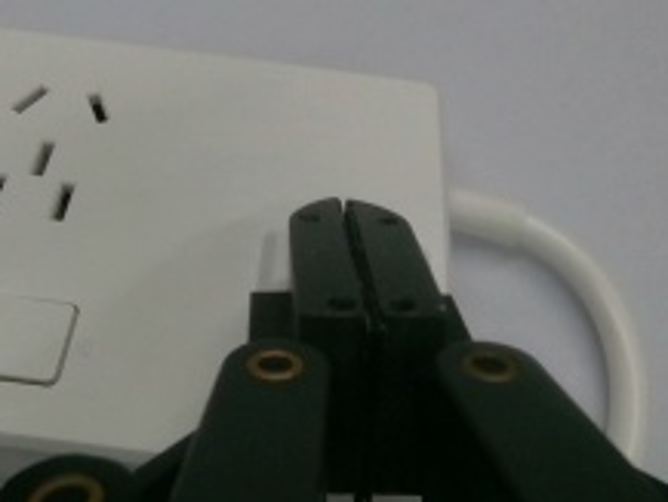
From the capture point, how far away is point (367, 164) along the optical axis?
0.430 feet

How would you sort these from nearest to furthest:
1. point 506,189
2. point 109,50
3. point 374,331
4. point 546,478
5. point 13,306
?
point 546,478 → point 374,331 → point 13,306 → point 109,50 → point 506,189

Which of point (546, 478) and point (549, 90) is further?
point (549, 90)

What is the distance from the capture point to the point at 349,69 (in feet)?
0.590

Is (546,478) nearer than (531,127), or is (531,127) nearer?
(546,478)

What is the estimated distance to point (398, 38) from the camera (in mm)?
189

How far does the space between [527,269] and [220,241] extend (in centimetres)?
7.3

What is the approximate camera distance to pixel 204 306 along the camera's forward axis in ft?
0.359

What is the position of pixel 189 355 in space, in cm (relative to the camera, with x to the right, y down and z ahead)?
(-2.3, 1.6, 10.5)

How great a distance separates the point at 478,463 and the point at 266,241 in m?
0.063

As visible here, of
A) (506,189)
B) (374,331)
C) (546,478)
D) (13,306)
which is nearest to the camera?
(546,478)

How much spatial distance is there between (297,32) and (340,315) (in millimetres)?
128

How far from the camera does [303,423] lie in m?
0.063

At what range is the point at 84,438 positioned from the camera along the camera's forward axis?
96 millimetres

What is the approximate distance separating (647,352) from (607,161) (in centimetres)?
5.2

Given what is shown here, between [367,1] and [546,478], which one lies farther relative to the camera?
[367,1]

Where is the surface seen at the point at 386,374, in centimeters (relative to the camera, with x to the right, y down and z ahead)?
(0.6, 1.4, 7.9)

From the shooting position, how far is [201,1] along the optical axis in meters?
0.187

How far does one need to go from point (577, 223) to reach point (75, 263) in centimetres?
11.4

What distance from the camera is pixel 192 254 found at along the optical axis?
11.4 cm

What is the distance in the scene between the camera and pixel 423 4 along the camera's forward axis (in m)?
0.198

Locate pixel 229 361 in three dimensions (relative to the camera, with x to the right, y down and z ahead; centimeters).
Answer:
(-1.1, 1.2, 7.2)
